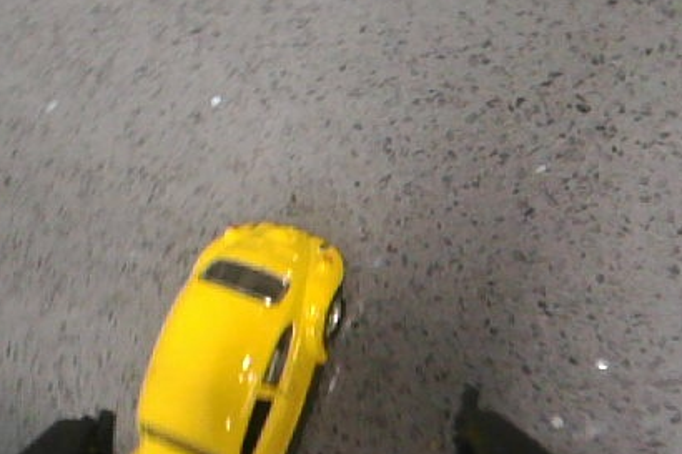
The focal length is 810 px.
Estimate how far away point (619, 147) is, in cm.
23.7
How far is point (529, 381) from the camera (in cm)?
23.6
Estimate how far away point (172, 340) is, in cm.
23.8
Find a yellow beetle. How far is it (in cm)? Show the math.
Location: (256, 313)
Edges: (149, 370), (298, 417)
Apparent size = sqrt((298 - 149)^2 + (417 - 370)^2) = 156 px
True size: about 4.7 cm
Distance = focal length * true size / apparent size = 810 * 4.7 / 156 = 24.4 cm
